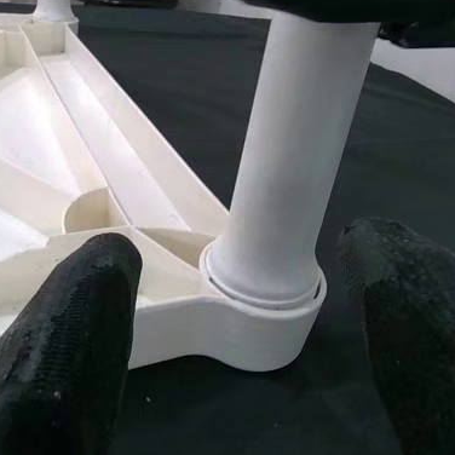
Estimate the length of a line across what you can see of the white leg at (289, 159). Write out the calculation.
Actual span ≈ 3.5 cm
Opposite edges: (244, 149), (336, 170)
Span in pixels = √((336 - 244)² + (170 - 149)²) = 94 px
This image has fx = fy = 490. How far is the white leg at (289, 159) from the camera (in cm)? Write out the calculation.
Distance = focal length · actual span / span in pixels = 490 · 3.5 / 94 = 18.2 cm
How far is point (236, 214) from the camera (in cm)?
20.2
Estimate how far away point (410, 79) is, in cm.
75.4
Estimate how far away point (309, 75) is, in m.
0.162
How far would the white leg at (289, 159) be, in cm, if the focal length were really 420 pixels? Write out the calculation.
Distance = focal length · actual span / span in pixels = 420 · 3.5 / 94 = 15.6 cm
